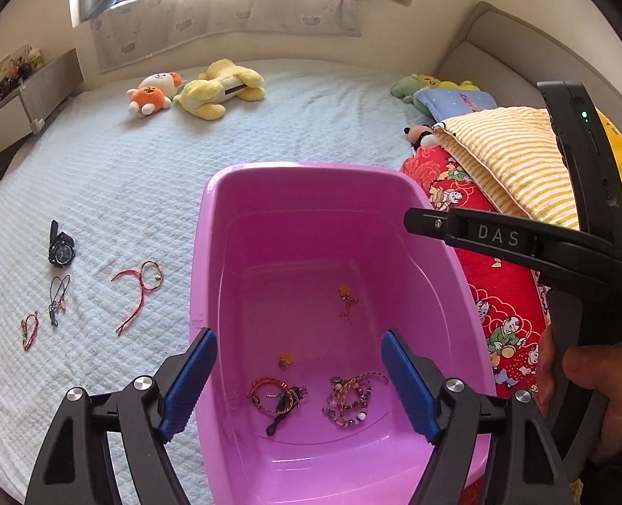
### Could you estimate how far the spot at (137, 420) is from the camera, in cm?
5.2 cm.

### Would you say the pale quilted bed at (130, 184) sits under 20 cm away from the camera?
No.

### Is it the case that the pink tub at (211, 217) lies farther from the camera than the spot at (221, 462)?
Yes.

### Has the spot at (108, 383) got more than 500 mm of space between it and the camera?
No.

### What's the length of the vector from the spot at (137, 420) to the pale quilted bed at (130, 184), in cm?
55.5 cm.

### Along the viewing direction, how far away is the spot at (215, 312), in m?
0.203 m.

